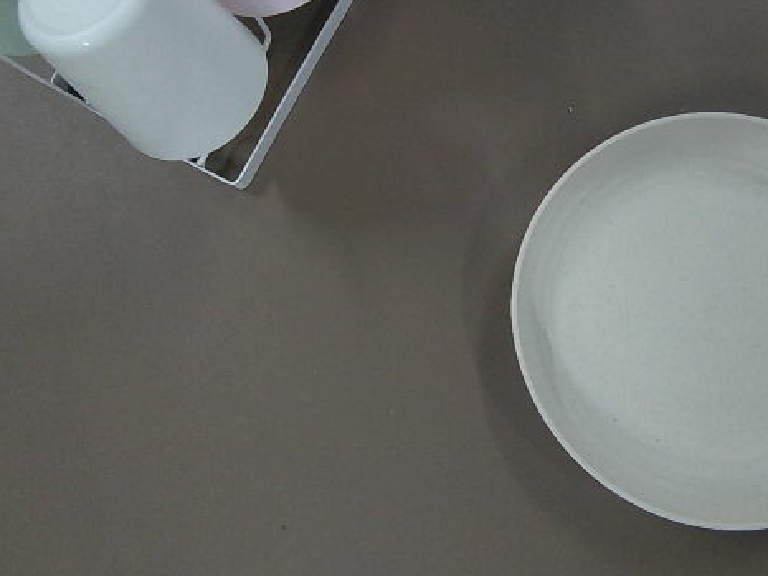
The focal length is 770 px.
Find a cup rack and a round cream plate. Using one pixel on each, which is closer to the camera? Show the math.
Cup rack: pixel (301, 76), depth ~ 43.4 cm
Round cream plate: pixel (727, 319), depth ~ 39.0 cm
Compare the depths: 39.0 < 43.4
Closer to the camera: round cream plate
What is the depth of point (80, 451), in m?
0.41
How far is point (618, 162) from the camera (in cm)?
39.8
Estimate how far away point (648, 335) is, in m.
0.39
